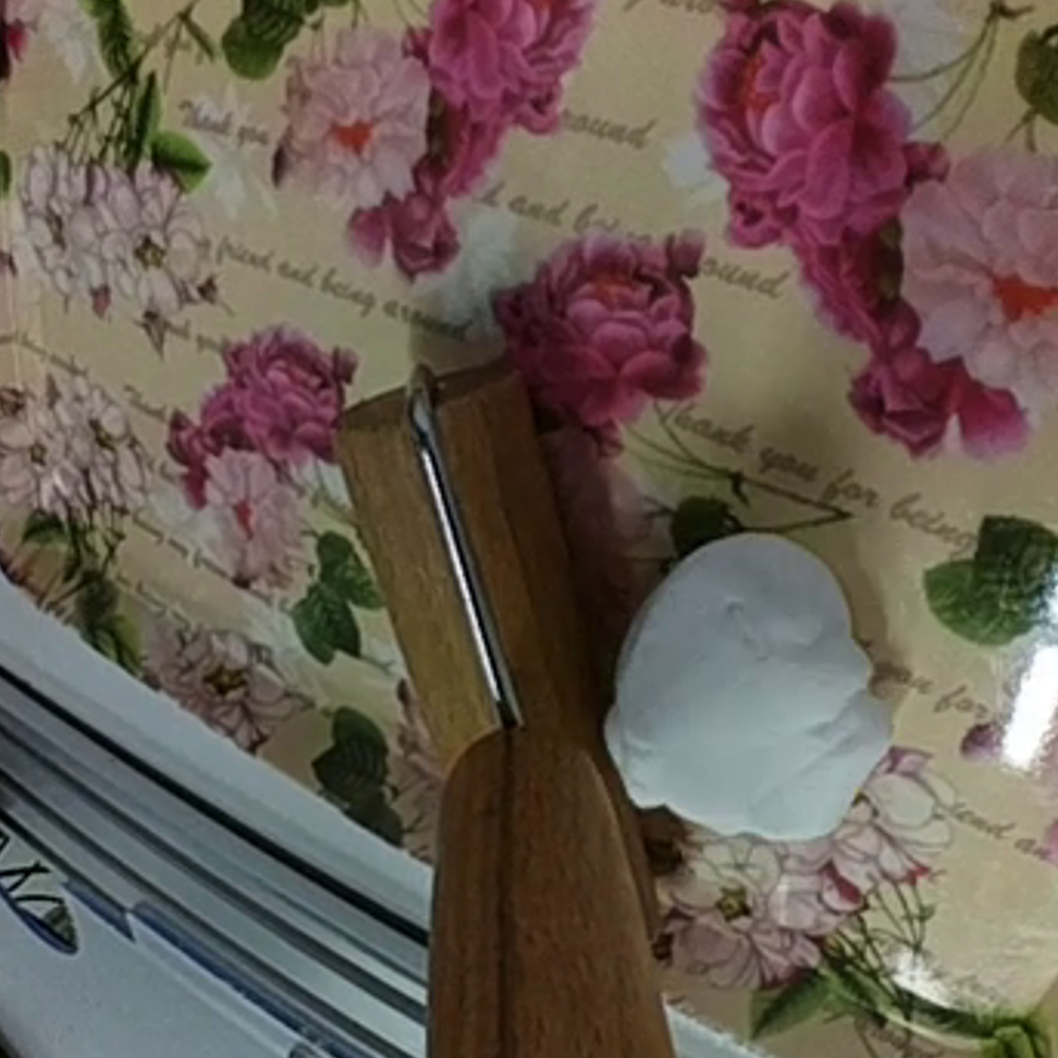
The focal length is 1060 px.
Must the dough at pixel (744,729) go left or right to be in the horizontal centre of the picture?
Left
Does the dough come in narrower than 0.08 m?
Yes
